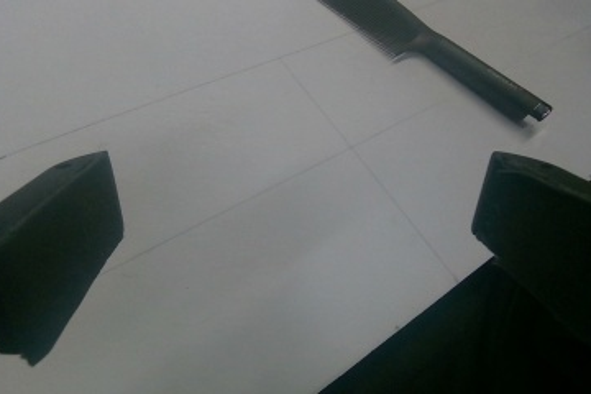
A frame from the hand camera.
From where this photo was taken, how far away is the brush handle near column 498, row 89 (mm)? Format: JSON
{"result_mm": 265}
